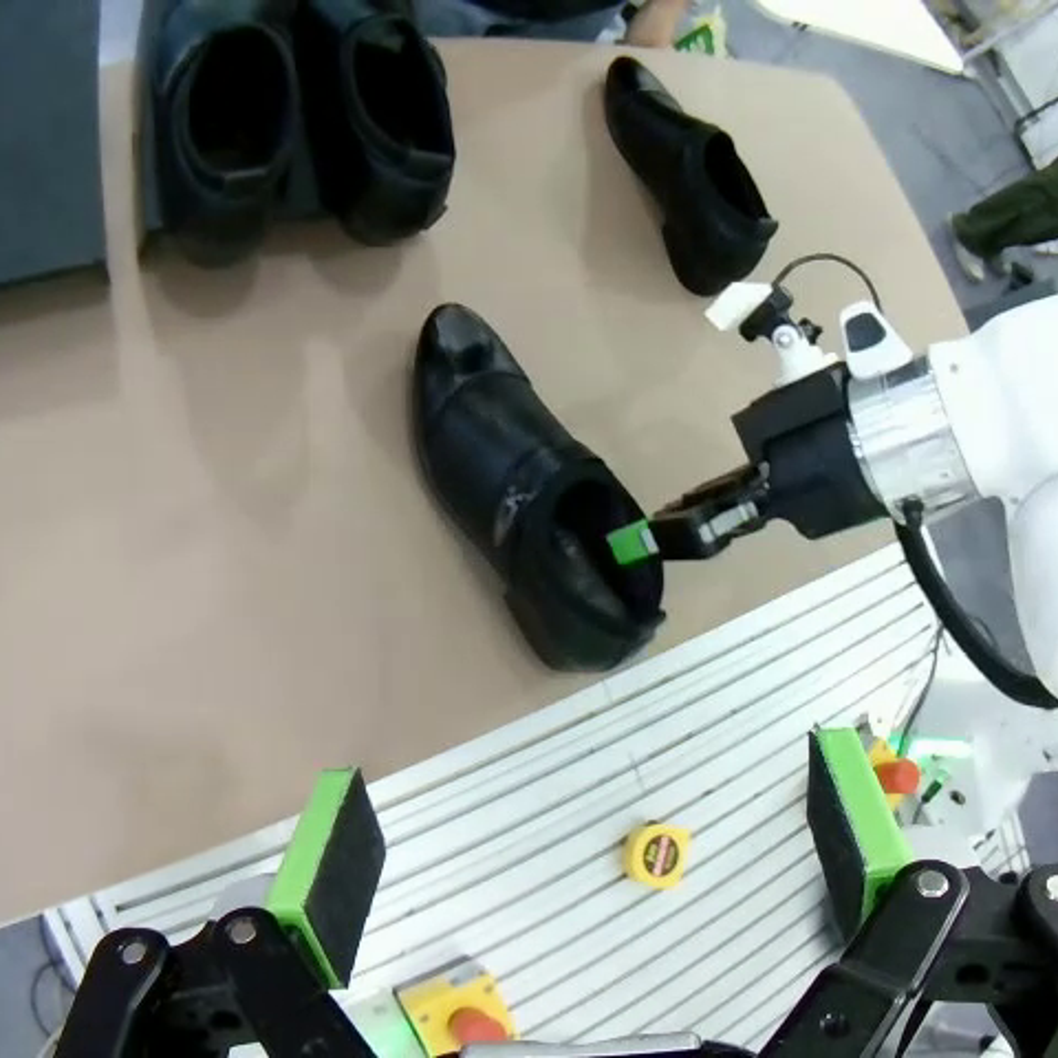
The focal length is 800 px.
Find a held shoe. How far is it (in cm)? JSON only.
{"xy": [523, 497], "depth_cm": 48.0}
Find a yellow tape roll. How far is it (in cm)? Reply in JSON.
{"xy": [649, 851], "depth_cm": 69.8}
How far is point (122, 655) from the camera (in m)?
0.430
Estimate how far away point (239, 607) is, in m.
0.471
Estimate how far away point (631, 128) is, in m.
0.688
